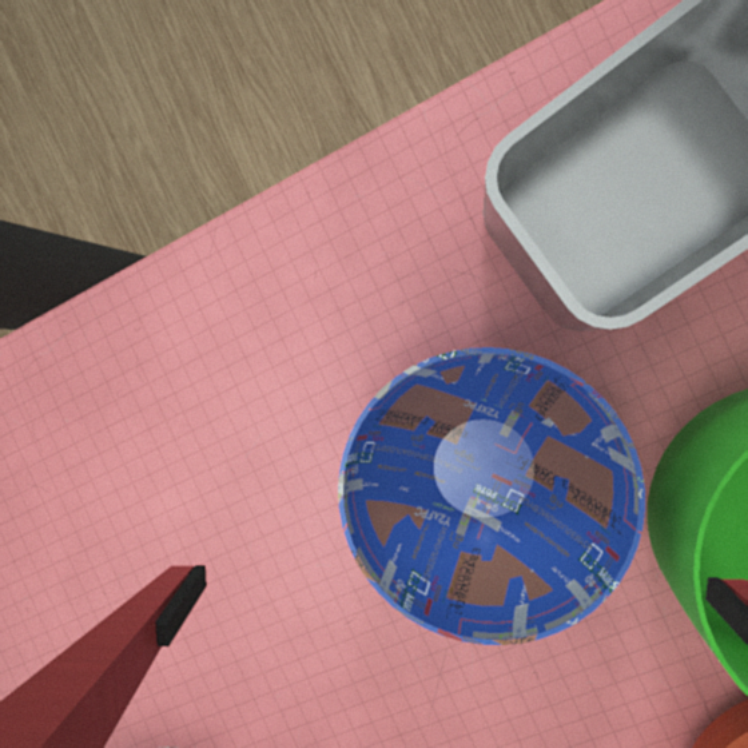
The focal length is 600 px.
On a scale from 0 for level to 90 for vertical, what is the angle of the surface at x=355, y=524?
78°

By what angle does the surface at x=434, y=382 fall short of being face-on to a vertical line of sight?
59°

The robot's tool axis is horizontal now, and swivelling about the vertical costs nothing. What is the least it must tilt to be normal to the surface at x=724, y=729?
14°

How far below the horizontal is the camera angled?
80°

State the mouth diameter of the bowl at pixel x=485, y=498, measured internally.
0.107 metres

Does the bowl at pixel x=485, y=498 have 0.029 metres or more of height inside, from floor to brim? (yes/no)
yes

